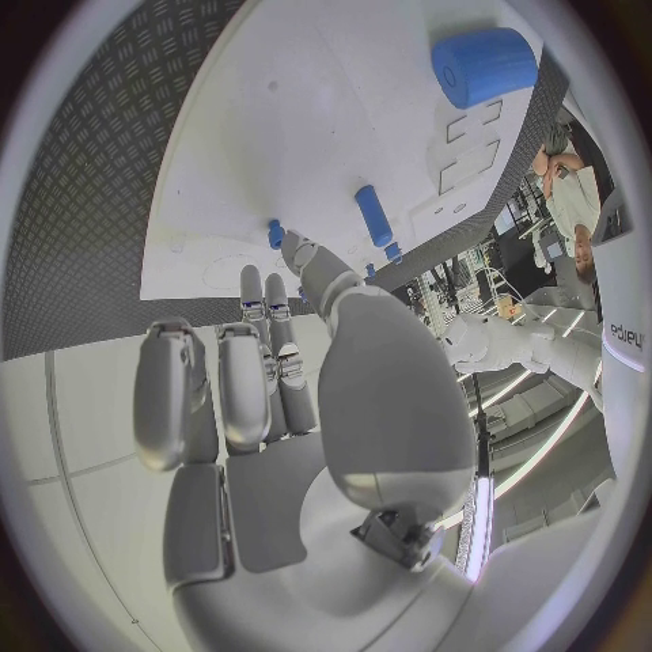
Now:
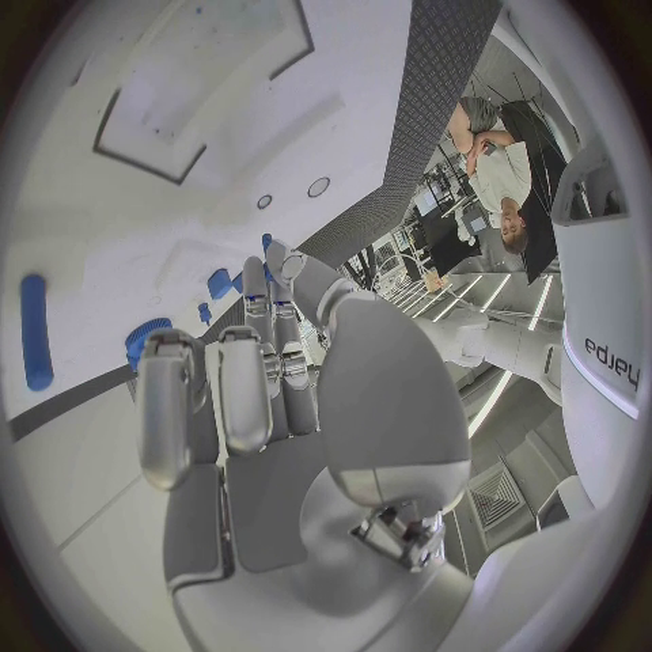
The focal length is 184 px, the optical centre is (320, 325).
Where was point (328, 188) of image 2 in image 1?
[461, 208]
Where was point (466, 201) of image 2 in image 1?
[543, 224]
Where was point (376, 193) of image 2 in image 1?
[478, 214]
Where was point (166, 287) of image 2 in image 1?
[368, 241]
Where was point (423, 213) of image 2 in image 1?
[500, 232]
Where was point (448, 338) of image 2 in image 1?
[521, 340]
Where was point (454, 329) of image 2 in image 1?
[527, 334]
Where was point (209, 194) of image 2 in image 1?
[425, 198]
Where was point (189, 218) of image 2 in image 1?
[411, 206]
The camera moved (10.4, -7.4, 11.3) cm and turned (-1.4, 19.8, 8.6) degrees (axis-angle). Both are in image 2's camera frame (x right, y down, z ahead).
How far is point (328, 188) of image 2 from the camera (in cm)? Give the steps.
Same point in image 1: (461, 208)
Lens distortion: too large to triangulate
Depth by eye ~ 15.3 cm
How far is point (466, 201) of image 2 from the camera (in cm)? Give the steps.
Same point in image 1: (543, 224)
Lens distortion: too large to triangulate
Depth by eye ~ 166.1 cm
